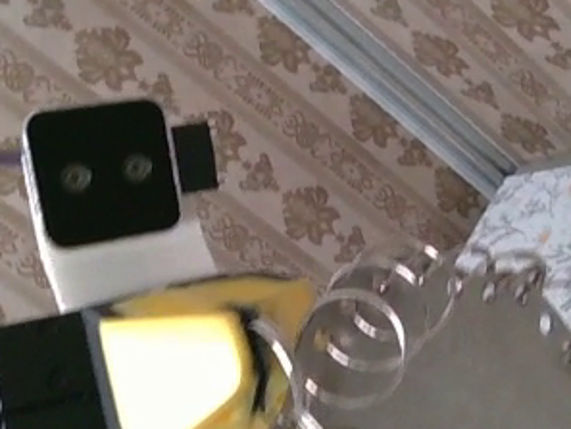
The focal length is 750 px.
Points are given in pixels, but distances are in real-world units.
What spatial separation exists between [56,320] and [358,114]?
0.693 m

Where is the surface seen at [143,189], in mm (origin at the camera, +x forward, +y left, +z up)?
(229, 43, 7)

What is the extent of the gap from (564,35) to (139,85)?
16.53 inches

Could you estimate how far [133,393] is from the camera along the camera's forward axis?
157 millimetres

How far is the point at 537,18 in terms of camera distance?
667 mm

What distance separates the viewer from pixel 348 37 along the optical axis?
84.9 cm

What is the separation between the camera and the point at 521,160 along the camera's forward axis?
34.84 inches

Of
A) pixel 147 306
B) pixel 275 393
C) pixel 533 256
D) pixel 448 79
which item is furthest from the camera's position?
pixel 448 79

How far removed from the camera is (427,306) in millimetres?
159

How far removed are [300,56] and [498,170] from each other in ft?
0.889

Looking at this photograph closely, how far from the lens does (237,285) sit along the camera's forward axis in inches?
7.39

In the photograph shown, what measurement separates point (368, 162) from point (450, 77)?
0.132 m

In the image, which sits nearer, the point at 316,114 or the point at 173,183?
the point at 173,183

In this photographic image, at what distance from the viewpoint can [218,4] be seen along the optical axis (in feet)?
2.711

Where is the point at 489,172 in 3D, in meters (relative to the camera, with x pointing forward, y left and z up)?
(0.895, -0.244, 0.050)

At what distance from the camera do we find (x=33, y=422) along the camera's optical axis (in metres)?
0.203

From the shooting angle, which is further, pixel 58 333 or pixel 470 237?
pixel 470 237
